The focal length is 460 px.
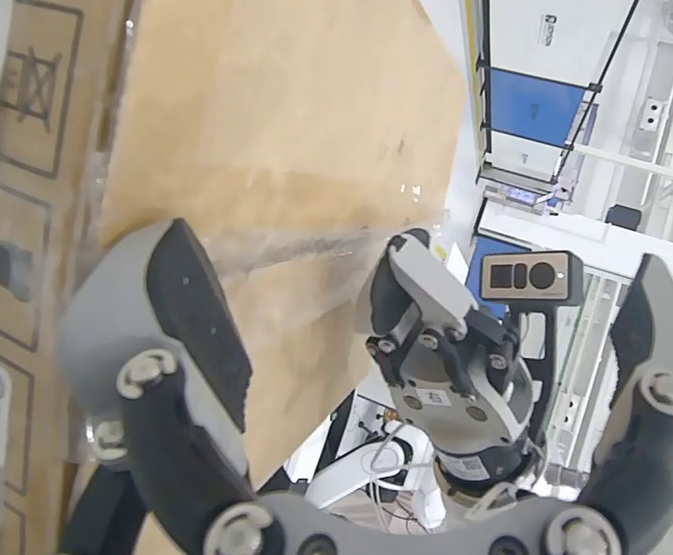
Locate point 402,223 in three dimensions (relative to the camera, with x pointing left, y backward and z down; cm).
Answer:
(-4.4, -29.8, -3.6)

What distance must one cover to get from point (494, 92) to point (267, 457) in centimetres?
485.7

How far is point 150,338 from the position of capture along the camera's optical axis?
0.296 ft

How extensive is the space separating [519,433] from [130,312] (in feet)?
0.668

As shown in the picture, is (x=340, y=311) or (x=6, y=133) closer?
(x=6, y=133)

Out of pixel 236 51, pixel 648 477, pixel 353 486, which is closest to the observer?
pixel 648 477

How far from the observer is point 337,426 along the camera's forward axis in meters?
2.252

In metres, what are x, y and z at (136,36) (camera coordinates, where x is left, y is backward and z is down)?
(0.038, -0.087, -0.045)

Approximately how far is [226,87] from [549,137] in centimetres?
545.1

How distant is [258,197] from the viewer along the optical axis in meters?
0.143

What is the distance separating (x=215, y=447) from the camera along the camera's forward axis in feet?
0.272

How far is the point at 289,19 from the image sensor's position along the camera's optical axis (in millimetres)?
124

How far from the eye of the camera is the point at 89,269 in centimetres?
10.1

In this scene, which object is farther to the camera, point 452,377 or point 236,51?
point 452,377

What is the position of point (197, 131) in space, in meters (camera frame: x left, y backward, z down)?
(0.033, -0.111, -0.035)

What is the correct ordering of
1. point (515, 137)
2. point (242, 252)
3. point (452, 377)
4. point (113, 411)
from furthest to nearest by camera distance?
point (515, 137)
point (452, 377)
point (242, 252)
point (113, 411)

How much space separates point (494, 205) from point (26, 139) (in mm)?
6901

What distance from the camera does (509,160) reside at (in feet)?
18.891

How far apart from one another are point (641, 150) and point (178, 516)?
667.6 centimetres

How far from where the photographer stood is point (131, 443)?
0.080 m

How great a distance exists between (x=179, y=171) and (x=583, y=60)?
4.142m

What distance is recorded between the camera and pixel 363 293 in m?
0.262
